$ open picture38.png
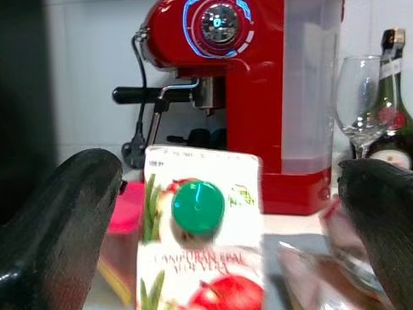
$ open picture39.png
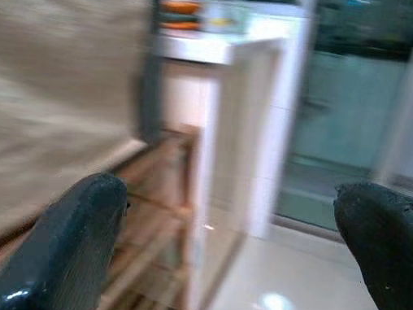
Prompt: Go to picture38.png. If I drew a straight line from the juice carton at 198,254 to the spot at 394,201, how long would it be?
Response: The estimated distance from the spot at 394,201 to the juice carton at 198,254 is 126mm.

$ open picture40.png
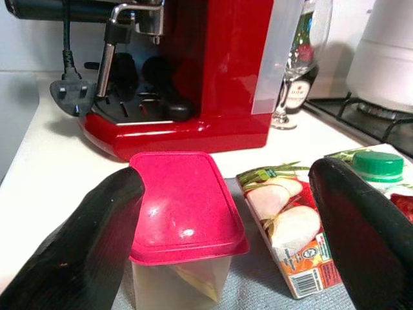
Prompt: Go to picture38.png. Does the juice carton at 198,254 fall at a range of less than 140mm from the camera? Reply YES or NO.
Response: NO.

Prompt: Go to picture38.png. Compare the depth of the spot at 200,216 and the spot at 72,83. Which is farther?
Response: Of the spot at 200,216 and the spot at 72,83, the one farther from the camera is the spot at 72,83.

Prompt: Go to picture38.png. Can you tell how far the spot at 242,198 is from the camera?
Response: The camera is separated from the spot at 242,198 by 196mm.

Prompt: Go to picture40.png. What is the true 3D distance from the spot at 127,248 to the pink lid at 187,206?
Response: The direct distance between the spot at 127,248 and the pink lid at 187,206 works out to 77mm.

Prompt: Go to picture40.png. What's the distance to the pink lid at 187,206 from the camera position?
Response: The pink lid at 187,206 lies at roughly 162mm from the camera.

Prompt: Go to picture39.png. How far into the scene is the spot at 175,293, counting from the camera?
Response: Measured from the camera, the spot at 175,293 is 784mm away.

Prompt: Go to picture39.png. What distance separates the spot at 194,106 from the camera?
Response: Looking through the camera, the spot at 194,106 is about 652mm away.

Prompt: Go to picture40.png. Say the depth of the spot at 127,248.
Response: The spot at 127,248 has a depth from the camera of 86mm.

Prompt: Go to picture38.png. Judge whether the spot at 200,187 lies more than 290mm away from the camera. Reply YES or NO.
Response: NO.

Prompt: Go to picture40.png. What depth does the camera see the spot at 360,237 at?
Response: Measured from the camera, the spot at 360,237 is 69mm away.

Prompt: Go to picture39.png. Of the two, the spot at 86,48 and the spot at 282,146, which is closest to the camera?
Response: Between the spot at 86,48 and the spot at 282,146, the one more in the foreground is the spot at 86,48.

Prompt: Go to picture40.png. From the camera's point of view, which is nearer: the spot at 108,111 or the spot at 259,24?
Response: Of the spot at 108,111 and the spot at 259,24, the lower depth value goes to the spot at 259,24.

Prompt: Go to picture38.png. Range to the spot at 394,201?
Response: The estimated depth of the spot at 394,201 from the camera is 77mm.

